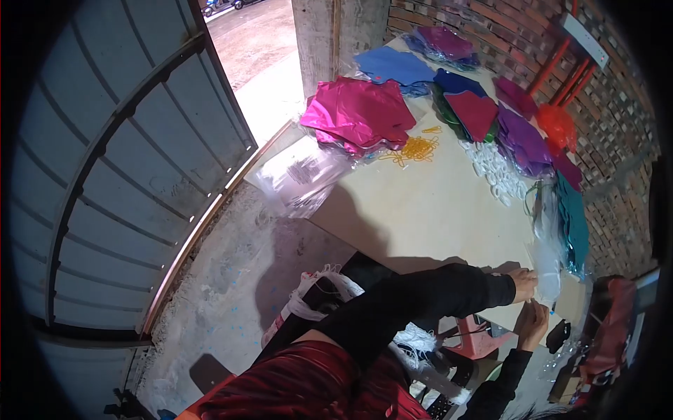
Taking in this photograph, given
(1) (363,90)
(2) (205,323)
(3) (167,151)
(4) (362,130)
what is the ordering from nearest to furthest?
(4) (362,130), (1) (363,90), (3) (167,151), (2) (205,323)

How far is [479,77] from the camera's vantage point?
0.633 metres

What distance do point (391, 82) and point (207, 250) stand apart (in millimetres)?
1389

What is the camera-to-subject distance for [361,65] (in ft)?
1.817

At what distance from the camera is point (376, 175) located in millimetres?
437

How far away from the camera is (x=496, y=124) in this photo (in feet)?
1.545

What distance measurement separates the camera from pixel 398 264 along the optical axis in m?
0.370

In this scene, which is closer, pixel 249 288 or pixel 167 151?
pixel 167 151

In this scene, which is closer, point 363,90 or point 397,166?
point 397,166

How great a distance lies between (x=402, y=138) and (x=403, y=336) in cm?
48.1

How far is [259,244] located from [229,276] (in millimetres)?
284

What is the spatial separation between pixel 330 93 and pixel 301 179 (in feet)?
0.850

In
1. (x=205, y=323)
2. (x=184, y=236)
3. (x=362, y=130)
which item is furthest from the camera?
(x=184, y=236)

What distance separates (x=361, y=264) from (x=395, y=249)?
188mm

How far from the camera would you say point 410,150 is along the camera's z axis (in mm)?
459

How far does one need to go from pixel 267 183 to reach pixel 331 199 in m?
0.136

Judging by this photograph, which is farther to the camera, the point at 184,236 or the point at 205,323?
the point at 184,236

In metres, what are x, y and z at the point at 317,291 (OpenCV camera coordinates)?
(-0.059, 0.203, 0.497)

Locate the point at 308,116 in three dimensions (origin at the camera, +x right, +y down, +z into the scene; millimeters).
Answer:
(-77, -215, 467)

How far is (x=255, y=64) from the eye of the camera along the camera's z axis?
2.606 m

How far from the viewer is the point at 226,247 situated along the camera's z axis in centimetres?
121.7

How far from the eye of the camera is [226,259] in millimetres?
1179

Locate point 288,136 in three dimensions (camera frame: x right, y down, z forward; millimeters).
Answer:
(-123, -168, 467)
